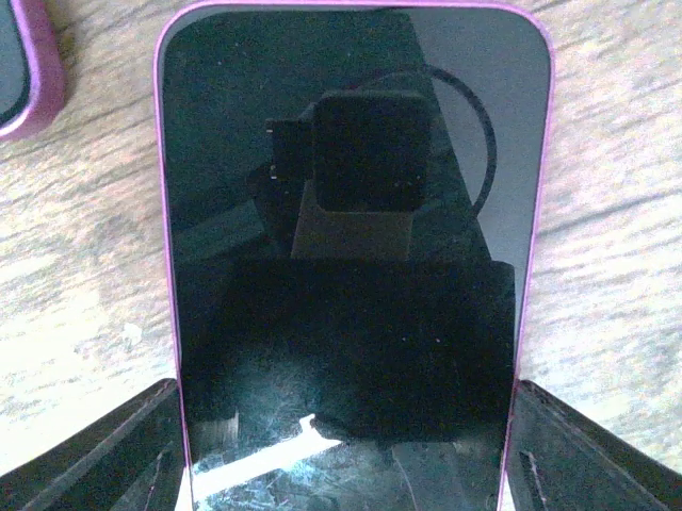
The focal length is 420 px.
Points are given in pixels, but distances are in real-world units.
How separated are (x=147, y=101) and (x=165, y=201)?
0.021 meters

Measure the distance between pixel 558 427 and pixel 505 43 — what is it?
67 mm

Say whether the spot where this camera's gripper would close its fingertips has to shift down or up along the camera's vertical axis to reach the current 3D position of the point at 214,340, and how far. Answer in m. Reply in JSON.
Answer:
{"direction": "up", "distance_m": 0.017}

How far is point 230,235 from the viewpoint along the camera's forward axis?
82mm

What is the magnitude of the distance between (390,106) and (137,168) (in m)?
0.054

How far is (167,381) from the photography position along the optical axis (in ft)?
0.289

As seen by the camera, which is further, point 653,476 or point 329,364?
point 329,364

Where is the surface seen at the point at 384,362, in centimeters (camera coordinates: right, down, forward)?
(0.9, 2.2, 8.6)

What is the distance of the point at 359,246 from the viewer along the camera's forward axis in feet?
0.266

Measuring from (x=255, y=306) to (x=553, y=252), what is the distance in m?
0.064

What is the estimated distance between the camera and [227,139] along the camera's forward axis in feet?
0.254

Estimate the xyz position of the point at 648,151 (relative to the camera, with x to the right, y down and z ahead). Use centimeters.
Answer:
(6.1, -2.1, 8.1)

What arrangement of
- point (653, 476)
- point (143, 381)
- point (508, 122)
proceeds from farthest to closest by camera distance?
point (143, 381) > point (508, 122) > point (653, 476)

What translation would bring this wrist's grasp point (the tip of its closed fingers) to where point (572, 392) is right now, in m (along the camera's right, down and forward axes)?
(0.053, -0.002, 0.001)

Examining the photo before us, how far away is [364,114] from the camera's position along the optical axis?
0.076 metres

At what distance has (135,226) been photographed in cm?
9.1

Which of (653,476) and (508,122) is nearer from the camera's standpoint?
(653,476)

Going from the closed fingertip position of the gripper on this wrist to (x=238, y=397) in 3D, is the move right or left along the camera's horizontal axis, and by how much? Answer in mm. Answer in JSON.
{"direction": "left", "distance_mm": 23}

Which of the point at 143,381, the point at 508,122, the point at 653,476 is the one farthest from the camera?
the point at 143,381

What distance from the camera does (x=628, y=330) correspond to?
9.2 centimetres

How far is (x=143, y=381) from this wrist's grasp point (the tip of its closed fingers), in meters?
0.050

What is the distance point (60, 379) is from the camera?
10.2cm

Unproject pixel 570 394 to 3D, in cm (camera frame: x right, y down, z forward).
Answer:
(5.4, 3.3, 9.7)

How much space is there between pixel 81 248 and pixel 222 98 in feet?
0.159

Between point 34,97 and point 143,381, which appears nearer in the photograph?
point 34,97

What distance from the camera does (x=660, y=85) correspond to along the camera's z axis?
7.8 centimetres

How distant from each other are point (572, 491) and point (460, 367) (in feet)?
0.091
